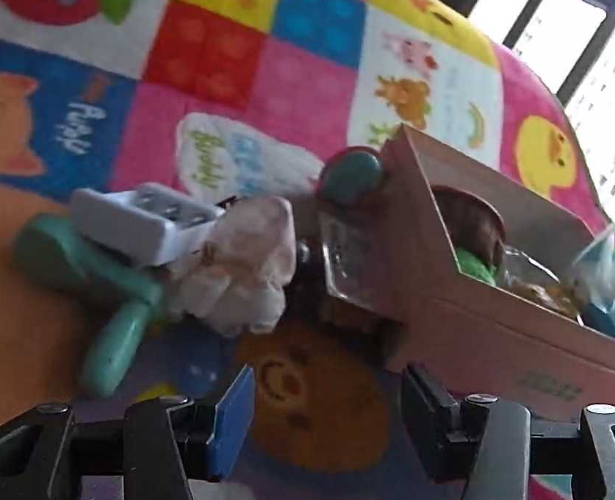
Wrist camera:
Question: In this picture, how far from the camera is the spot at (x=482, y=183)?
Answer: 42.7 centimetres

Question: How far away from the viewer does the spot at (x=599, y=466) sit?
Answer: 6.9 centimetres

Question: Estimate the true distance between the spot at (x=289, y=309) and the spot at (x=262, y=237).
Answer: 5.8 centimetres

